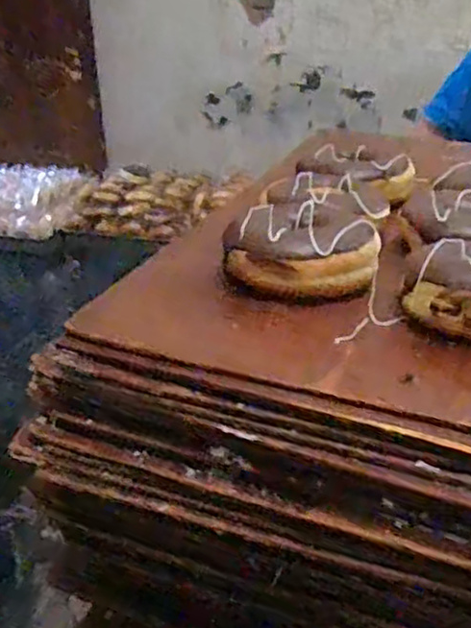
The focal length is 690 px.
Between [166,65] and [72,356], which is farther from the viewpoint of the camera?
[166,65]

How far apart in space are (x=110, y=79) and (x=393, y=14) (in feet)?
3.15

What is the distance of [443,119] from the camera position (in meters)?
1.22

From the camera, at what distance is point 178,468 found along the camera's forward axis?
1.200 ft

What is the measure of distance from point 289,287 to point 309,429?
10.8 cm

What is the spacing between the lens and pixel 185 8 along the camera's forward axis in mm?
2250

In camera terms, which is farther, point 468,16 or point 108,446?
point 468,16

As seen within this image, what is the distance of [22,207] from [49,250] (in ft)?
0.62

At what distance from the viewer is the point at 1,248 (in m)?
2.08

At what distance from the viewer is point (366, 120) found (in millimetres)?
2146

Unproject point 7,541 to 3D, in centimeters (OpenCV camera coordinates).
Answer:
(-35.6, 35.5, 105.0)

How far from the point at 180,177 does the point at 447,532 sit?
203.1cm

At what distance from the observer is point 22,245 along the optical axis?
2.10 metres

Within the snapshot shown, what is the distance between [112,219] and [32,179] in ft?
1.22

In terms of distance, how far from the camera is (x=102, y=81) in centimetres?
241.6

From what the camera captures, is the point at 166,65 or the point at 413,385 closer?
the point at 413,385

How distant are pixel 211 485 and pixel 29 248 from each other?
1.88 meters

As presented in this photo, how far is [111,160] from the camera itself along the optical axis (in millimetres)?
2504

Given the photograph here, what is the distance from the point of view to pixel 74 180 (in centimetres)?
232.3

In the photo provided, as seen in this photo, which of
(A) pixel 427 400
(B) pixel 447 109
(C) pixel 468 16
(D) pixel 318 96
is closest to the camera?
(A) pixel 427 400

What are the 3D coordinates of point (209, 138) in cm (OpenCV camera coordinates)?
(-9.2, -59.9, 237.6)

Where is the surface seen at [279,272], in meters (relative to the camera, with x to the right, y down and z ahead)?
(0.026, -0.025, 0.415)

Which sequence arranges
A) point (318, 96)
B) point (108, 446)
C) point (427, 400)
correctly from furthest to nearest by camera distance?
1. point (318, 96)
2. point (108, 446)
3. point (427, 400)
